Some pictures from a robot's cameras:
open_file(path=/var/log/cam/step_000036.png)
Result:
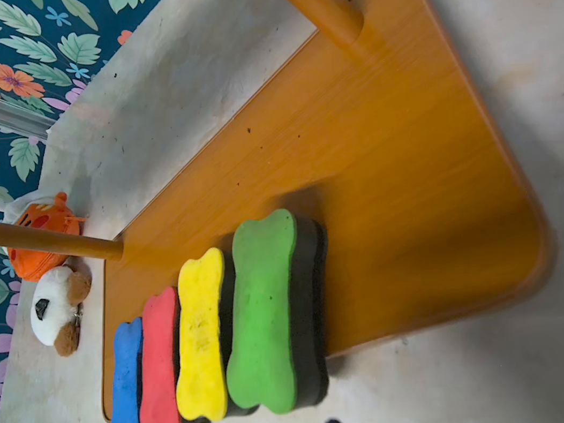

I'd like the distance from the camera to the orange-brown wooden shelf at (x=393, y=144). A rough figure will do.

roughly 6 inches

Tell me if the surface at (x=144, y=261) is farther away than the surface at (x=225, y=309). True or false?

true

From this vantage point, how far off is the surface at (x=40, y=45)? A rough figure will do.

roughly 19 inches

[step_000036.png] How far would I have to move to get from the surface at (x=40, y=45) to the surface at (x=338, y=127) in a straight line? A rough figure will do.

roughly 21 inches

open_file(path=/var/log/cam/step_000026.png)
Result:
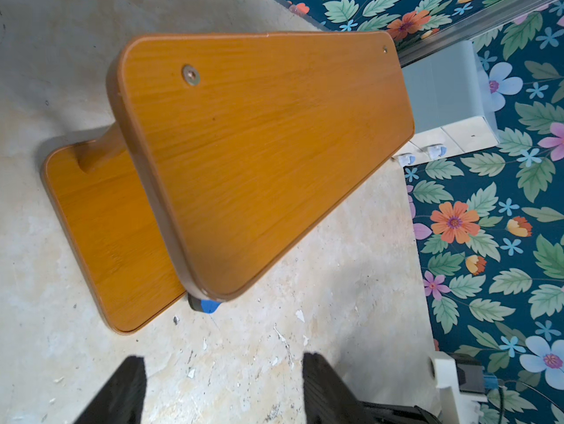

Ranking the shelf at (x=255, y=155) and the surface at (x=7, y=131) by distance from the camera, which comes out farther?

the surface at (x=7, y=131)

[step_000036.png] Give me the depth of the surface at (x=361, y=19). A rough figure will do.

roughly 6 inches

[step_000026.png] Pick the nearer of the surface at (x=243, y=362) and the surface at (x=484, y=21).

the surface at (x=243, y=362)

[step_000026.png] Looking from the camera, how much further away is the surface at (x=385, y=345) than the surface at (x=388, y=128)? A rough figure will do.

roughly 12 inches

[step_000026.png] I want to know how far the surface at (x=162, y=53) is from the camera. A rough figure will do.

roughly 4 inches

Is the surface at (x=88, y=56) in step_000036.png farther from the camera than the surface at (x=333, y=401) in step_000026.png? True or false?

true

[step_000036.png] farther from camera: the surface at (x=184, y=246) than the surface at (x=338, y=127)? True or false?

true

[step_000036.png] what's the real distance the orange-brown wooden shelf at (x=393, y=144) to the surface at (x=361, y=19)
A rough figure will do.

roughly 2 inches

